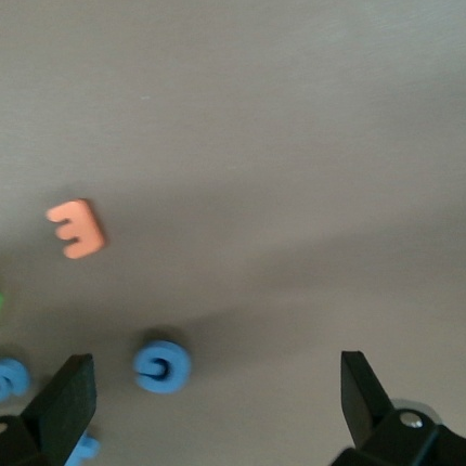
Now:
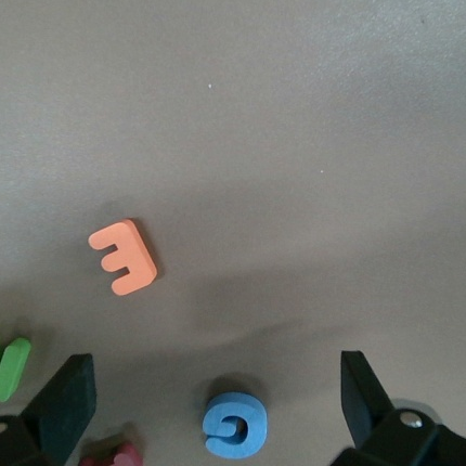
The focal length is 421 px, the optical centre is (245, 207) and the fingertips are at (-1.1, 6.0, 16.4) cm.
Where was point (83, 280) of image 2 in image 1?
[42, 245]
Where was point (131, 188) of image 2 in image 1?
[85, 175]
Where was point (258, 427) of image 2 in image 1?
[181, 369]
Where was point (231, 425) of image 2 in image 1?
[158, 365]
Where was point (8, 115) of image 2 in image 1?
out of view
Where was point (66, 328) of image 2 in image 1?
[29, 284]
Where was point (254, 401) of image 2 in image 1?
[179, 348]
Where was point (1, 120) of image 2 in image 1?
out of view
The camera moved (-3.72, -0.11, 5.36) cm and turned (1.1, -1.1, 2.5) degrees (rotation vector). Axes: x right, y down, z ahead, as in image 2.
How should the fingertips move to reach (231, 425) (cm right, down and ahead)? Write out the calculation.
Same point in image 1: (158, 365)
Lens distortion: small
Without the rotation = (158, 365) rotated by (-1.1, 1.1, -2.5) degrees = (173, 377)
Disparity in x = 173 - 231 = -58 px
Pixels from centre = 173 - 245 = -72 px
Depth = (focal length × move right - pixels from centre × move ahead) / disparity = (421 × (-3.72) - (-72) × 5.36) / (-58) = (-1566.12 - (-385.92)) / (-58) = -1180.2 / (-58) = 20.3 cm
Right of the camera = (x - centre x) × depth / focal length = (231 - 245) × 20.3 / 421 = -0.7 cm
Down from the camera = (y - centre y) × depth / focal length = (425 - 207) × 20.3 / 421 = 10.5 cm
Offset = (right, down, depth) - fingertips = (-0.7, 10.5, 20.3) - (-1.1, 6.0, 16.4) = (0.4, 4.5, 3.9) cm
Between the fingers? no
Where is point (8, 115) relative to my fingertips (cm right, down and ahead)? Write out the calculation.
Same point in image 1: out of view, so can't triangulate
Estimated depth ≈ 18.5 cm
Right of the camera ≈ -10.6 cm
Down from the camera ≈ -4.1 cm
Offset = (right, down, depth) - fingertips = (-10.6, -4.1, 18.5) - (-1.1, 6.0, 16.4) = (-9.5, -10.1, 2.1) cm
Between the fingers? no
